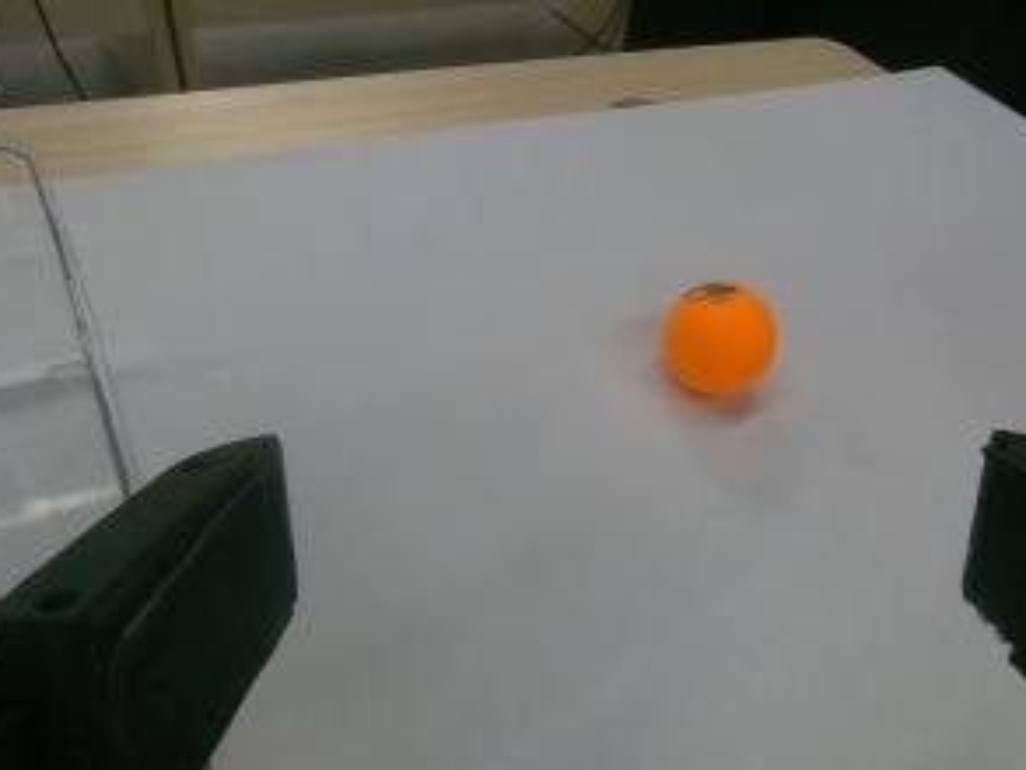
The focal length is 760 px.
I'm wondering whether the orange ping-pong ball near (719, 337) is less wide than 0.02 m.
No
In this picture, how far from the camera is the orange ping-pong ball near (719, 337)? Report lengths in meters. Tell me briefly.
0.25 m or so.
